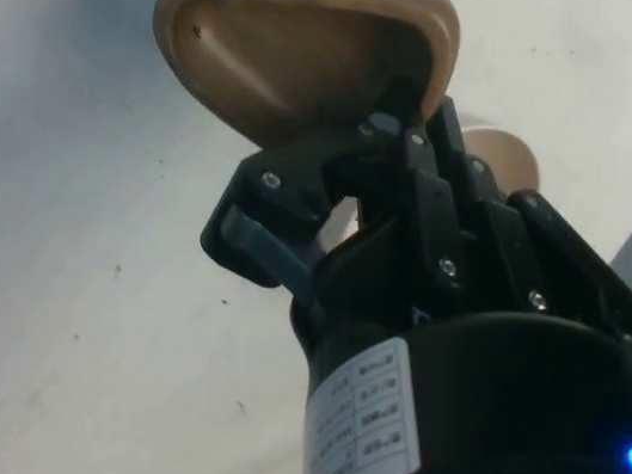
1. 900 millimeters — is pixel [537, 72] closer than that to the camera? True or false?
true
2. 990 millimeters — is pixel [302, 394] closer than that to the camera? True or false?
true
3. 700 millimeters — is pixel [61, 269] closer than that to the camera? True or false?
true
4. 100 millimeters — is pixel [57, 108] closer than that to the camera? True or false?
false
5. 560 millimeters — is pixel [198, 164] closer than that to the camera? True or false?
true
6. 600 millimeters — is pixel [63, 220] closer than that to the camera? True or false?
true
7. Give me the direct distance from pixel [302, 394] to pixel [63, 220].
223 millimeters
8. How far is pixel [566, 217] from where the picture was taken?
497 millimeters
